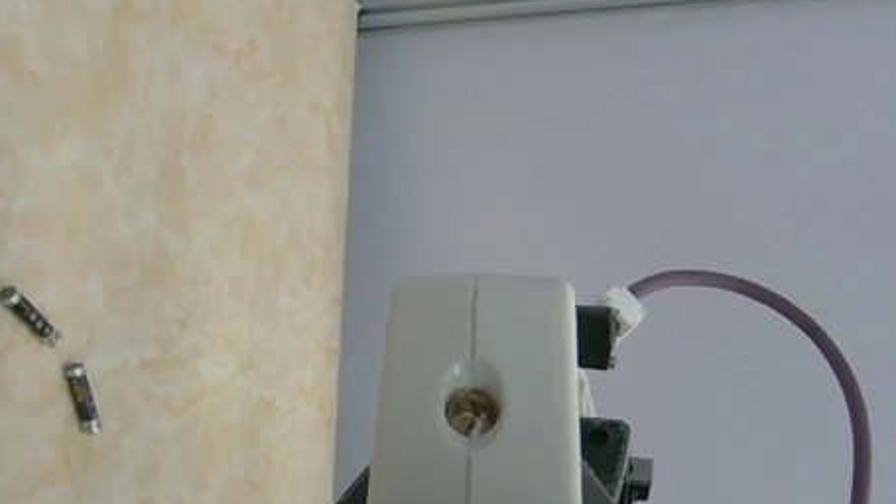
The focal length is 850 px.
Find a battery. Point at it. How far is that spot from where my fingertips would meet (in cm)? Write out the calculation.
Where the fingertips would meet: at (478, 465), depth ≈ 14.9 cm
Battery: at (8, 296), depth ≈ 43.6 cm
Forward = object depth − fingertip depth = 43.6 − 14.9 = 28.7 cm
Right of the fingertips ≈ -24.2 cm
Down from the fingertips ≈ -4.9 cm
Distance = √(forward² + right² + down²) = √(28.7² + (-24.2)² + (-4.9)²) = 37.9 cm
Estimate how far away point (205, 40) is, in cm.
62.6
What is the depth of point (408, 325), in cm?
9.0
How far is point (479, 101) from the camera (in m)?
0.95
